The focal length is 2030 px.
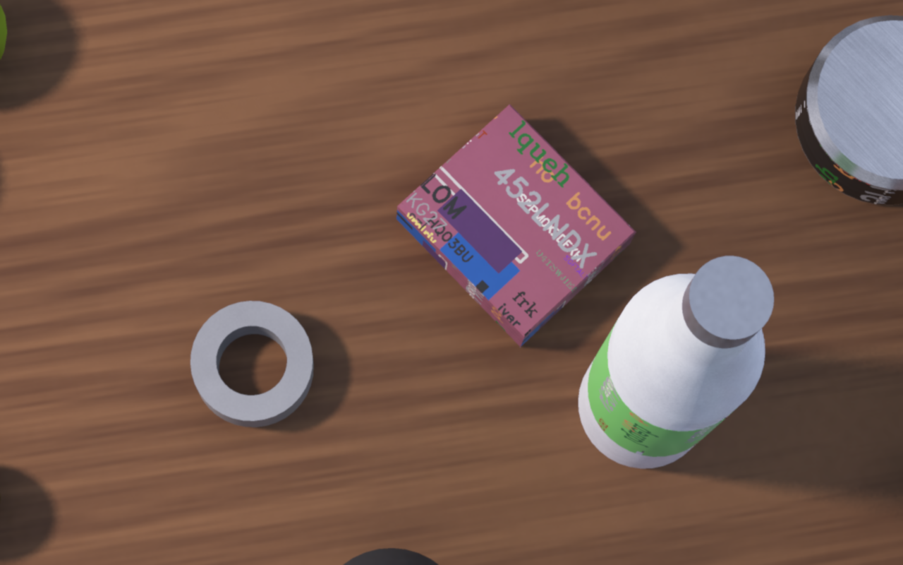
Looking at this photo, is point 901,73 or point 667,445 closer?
point 667,445

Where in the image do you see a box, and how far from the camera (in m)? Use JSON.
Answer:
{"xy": [514, 224], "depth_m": 0.928}

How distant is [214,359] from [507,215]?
0.148 metres

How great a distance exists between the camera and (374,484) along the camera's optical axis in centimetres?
92.5

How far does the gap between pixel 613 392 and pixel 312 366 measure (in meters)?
0.162

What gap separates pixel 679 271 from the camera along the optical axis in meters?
0.953

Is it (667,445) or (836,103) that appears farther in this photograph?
(836,103)

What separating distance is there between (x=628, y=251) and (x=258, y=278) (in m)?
0.174

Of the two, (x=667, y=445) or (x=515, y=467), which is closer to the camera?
(x=667, y=445)

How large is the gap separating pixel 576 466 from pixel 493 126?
0.529 ft

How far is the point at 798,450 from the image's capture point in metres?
0.937

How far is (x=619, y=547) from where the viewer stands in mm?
923

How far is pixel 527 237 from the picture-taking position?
3.042ft

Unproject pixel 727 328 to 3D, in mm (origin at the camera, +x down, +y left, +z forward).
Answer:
(16, -97, 711)

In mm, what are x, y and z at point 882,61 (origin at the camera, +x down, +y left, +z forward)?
(-103, -200, 943)

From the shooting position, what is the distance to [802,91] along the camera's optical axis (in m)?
0.956

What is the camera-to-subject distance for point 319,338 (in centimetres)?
93.8

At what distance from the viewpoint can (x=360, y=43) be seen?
97.1 cm
